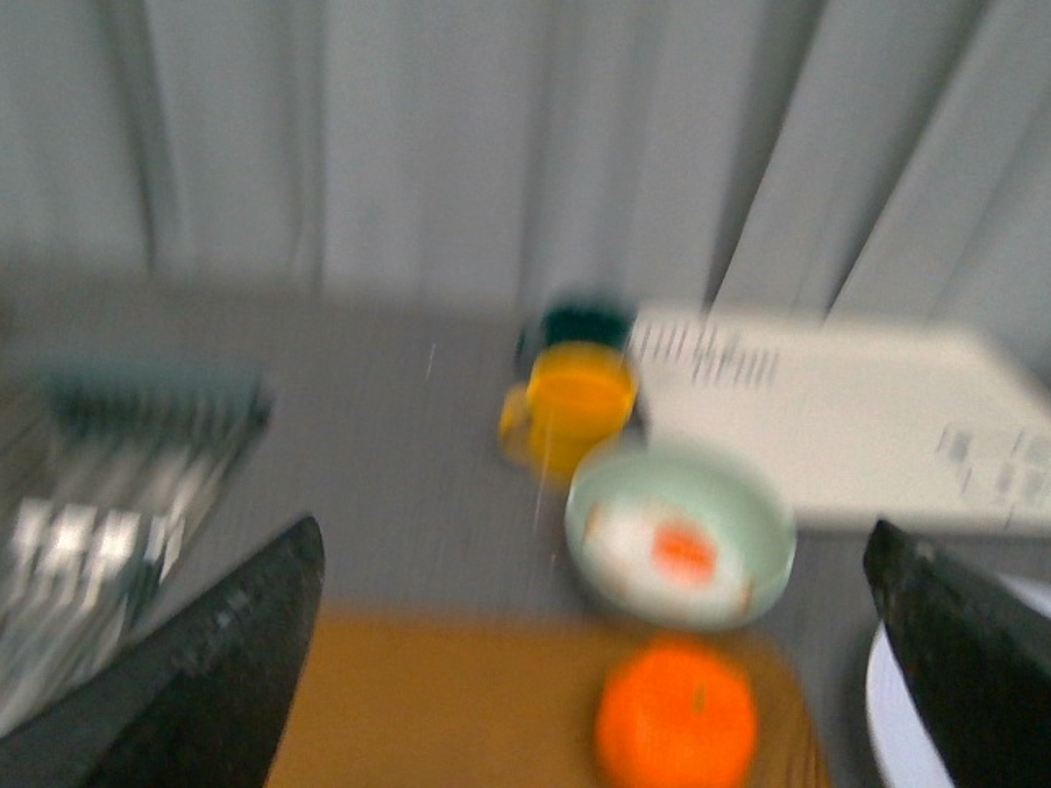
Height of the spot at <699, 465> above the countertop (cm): 3.9
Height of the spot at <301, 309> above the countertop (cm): 0.0
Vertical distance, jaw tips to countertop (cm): 26.3
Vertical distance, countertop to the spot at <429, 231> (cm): 5.6
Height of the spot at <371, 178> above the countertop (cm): 10.4
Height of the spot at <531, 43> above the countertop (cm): 23.4
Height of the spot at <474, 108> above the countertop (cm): 17.8
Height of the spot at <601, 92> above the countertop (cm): 20.2
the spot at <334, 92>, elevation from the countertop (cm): 17.9
